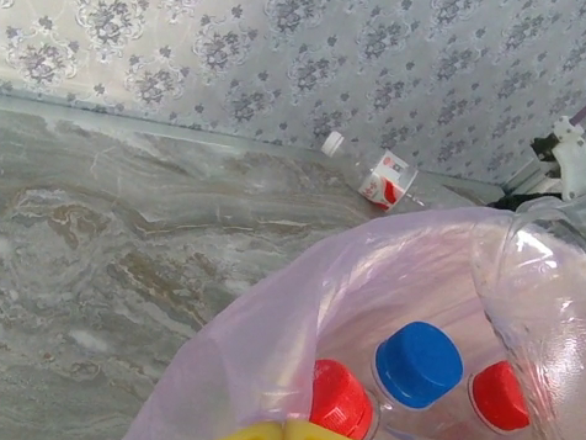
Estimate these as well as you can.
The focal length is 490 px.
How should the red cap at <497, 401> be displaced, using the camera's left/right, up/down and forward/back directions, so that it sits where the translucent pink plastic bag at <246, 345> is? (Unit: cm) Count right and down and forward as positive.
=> [-10.8, -4.2, -10.0]
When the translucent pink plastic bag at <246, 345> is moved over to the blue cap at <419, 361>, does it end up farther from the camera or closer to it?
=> farther
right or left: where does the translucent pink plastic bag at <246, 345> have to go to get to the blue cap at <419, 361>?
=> right
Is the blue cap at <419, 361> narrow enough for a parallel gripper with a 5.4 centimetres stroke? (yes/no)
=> yes
